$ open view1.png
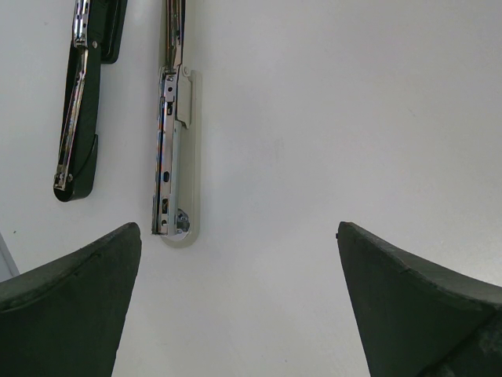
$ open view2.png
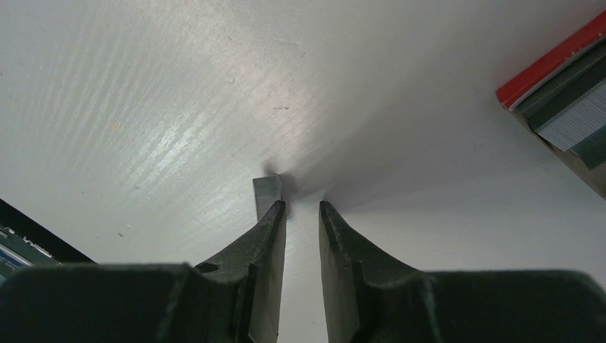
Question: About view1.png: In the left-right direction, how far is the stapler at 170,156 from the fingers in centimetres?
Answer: 5.6cm to the left.

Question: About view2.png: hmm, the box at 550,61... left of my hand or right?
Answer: Right.

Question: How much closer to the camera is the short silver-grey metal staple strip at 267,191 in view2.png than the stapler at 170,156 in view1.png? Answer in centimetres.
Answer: 12.2cm.

